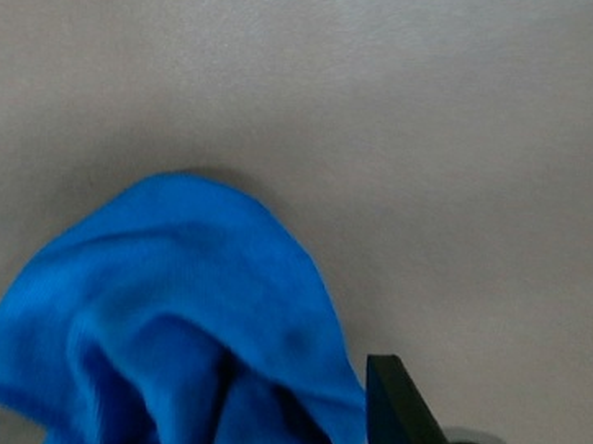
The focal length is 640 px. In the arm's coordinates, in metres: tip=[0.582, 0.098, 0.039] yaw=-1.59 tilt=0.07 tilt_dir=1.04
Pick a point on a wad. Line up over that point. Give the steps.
Wad: at (177, 357)
Where the gripper would land: (180, 368)
Error right in the picture ≈ -0.001 m
Error up in the picture ≈ 0.002 m
Picture right, in the arm's axes = (cos(yaw), sin(yaw)) = (cos(-1.59), sin(-1.59)) = (-0.019, -1.000)
Picture up, in the arm's axes = (-sin(yaw), cos(yaw)) = (1.000, -0.019)
Move = error right · picture right + error up · picture up = -0.001 · (-0.019, -1.000) + 0.002 · (1.000, -0.019) = (0.002, 0.001) m
Goal = tip + move = (0.582, 0.098) + (0.002, 0.001) = (0.584, 0.099) m
Distance to move = √(0.002² + 0.001²) = 0.002 m
Lined up already (within 0.02 m)? 0.002 < 0.02, so yes
